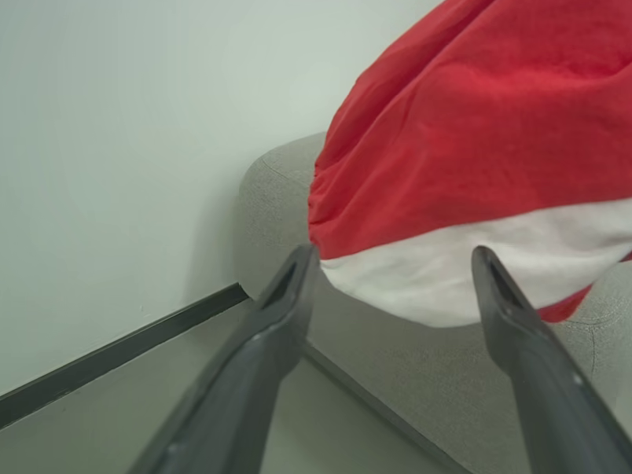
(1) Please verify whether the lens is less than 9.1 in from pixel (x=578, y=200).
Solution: yep
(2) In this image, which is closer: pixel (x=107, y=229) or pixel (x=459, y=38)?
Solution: Looking at pixel (x=107, y=229) and pixel (x=459, y=38), the camera sits closer to pixel (x=459, y=38).
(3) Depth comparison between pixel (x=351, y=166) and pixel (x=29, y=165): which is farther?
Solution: Of pixel (x=351, y=166) and pixel (x=29, y=165), the one sitting further away is pixel (x=29, y=165).
